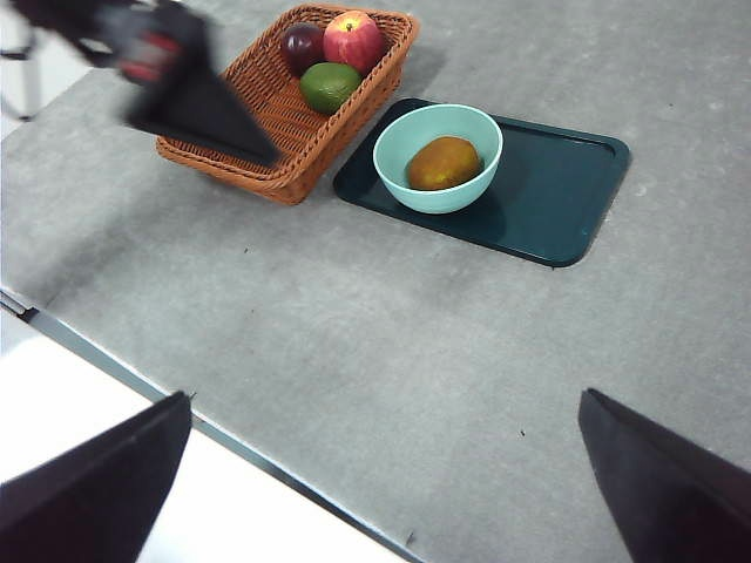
Prompt: Is the mint-teal bowl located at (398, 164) to the gripper's left or to its right?
Response: To center on the mint-teal bowl, the arm must translate right.

Prompt: Side of the plate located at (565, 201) with respect to the end effector: left or right?
Response: In the photo, the plate is found to the right of the gripper.

Prompt: fingertips to the mint-teal bowl, forward component along the approach axis only? Use cm. Roughly is fine.
Response: To be level with the mint-teal bowl, the gripper must still advance 43 cm.

Prompt: hand lined up w/ the orange-brown fruit to within 3 cm? Return a boolean.
Response: false

Prompt: How far does the hand have to reach forward to get level with the orange-brown fruit? Use cm. Roughly is fine.
Response: Along the gripper's pointing direction, the orange-brown fruit lies ahead of the fingertips by 39 cm.

